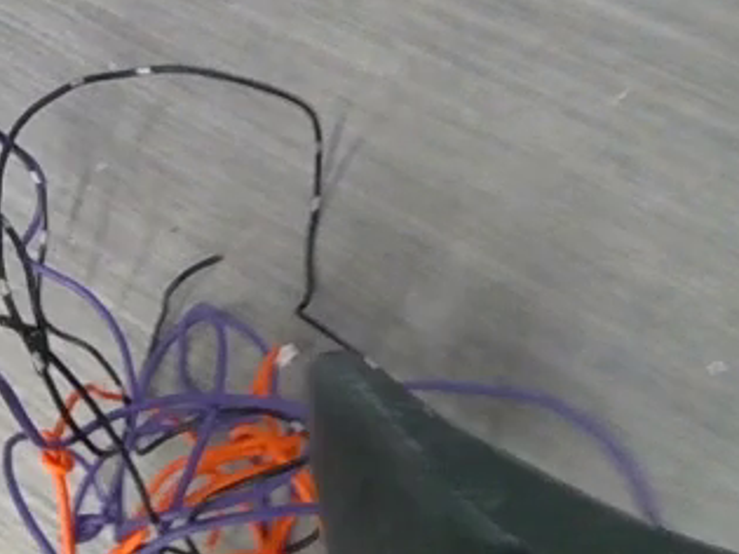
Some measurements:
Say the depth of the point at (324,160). 220 mm
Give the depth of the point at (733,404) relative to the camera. 205 mm
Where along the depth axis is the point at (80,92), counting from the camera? 232 mm
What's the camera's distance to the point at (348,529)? 129 mm
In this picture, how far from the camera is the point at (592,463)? 211 mm
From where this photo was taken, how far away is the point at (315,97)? 220 mm
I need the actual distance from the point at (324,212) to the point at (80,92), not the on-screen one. 66 mm
